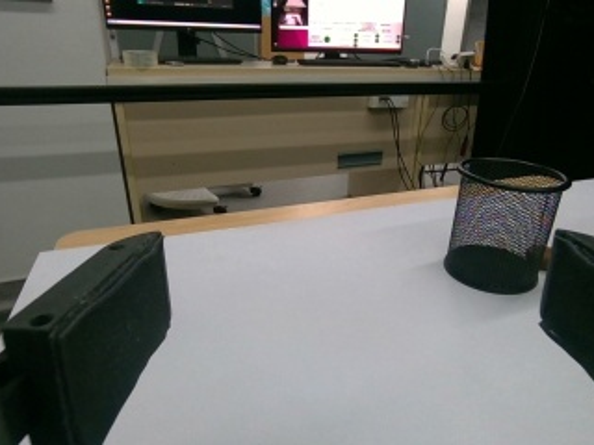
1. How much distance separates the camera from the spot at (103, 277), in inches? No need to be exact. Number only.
3
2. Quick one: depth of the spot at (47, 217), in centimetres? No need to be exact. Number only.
133
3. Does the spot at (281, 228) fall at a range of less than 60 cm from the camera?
yes
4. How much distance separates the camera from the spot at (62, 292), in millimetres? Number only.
65
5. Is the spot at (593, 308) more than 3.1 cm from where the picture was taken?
yes
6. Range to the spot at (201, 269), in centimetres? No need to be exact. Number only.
38
